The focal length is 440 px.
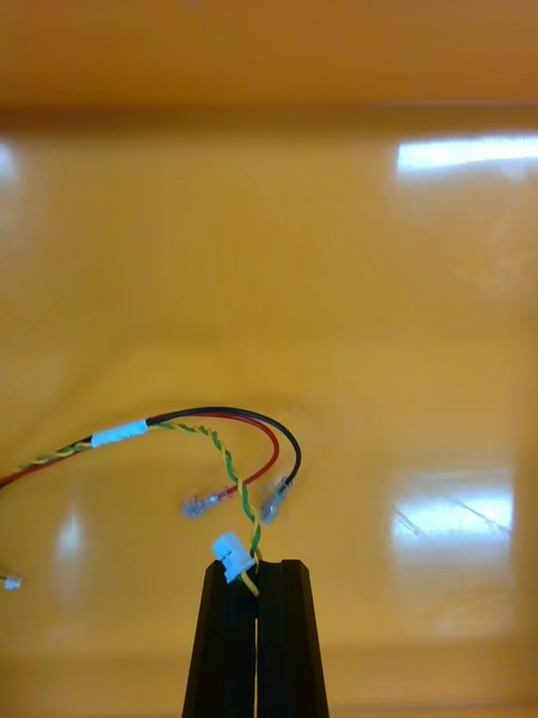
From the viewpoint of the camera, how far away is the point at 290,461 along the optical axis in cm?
17.6

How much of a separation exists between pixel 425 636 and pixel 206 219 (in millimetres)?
208

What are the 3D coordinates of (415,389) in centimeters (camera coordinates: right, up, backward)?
(6.0, -1.2, -16.9)

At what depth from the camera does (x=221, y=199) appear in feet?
0.482

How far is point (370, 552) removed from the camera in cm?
19.0

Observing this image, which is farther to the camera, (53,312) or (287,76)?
(53,312)

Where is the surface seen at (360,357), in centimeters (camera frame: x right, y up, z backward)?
(3.7, 0.1, -16.4)

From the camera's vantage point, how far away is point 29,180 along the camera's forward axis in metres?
0.143

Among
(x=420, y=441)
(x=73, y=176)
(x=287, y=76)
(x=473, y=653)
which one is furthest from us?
(x=473, y=653)

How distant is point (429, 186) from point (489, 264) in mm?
35

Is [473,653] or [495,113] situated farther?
[473,653]

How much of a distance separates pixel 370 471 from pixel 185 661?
126 millimetres

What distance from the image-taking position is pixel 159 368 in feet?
0.534

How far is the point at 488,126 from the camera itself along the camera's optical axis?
143mm

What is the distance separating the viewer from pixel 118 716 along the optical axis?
0.212 metres

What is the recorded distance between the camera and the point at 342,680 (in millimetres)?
210

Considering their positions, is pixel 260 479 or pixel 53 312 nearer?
pixel 53 312

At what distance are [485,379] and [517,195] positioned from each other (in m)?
0.066

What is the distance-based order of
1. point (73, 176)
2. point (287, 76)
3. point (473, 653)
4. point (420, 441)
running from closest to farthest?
point (287, 76)
point (73, 176)
point (420, 441)
point (473, 653)

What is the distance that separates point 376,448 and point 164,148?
133 millimetres

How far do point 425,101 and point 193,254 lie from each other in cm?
8.9

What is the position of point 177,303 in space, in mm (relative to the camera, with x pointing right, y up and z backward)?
(-29, 19, -156)

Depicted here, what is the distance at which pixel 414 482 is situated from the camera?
181mm
